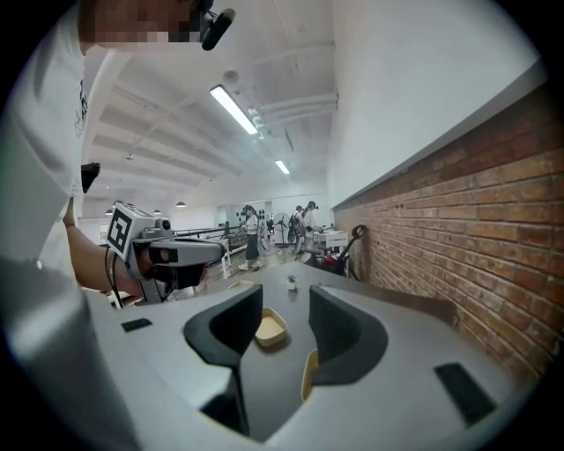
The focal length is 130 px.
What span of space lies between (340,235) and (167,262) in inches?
94.11

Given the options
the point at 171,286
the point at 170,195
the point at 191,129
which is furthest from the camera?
the point at 170,195

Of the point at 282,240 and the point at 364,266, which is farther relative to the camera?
the point at 282,240

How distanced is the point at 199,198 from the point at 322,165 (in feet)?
17.443

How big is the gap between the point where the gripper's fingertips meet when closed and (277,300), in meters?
0.641

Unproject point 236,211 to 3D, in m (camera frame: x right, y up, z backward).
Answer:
(-2.022, 0.403, -5.117)

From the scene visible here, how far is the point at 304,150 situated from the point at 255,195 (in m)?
2.631

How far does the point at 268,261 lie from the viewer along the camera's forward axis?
3799 mm

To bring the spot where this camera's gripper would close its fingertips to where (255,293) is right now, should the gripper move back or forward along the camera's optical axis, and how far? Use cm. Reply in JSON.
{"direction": "back", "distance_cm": 1.9}

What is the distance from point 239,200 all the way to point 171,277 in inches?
215.61

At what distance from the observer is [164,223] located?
0.182 metres

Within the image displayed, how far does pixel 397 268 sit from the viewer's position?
0.855 meters

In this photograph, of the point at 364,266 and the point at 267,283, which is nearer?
the point at 267,283

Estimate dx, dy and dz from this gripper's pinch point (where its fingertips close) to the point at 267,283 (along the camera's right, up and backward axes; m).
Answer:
(-0.126, -0.365, -0.743)

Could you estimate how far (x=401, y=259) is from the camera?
0.799 metres

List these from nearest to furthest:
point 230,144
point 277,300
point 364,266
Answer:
point 277,300
point 364,266
point 230,144

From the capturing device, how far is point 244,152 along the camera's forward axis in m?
4.008

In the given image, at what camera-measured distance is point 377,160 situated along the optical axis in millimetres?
827

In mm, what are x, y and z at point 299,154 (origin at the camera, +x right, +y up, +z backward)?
(385, 2144, -3949)

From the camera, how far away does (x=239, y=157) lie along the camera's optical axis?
4.286 metres

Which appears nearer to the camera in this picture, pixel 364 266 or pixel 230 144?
pixel 364 266

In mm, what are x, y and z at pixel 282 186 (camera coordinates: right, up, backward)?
(-184, 1430, -5213)

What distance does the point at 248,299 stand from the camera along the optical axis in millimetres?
78

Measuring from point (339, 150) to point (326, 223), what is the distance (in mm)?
3416

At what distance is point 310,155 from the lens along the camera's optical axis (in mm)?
4013

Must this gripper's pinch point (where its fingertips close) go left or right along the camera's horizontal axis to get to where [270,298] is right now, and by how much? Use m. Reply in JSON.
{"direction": "left", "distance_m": 0.086}

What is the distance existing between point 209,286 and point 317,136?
3.575 meters
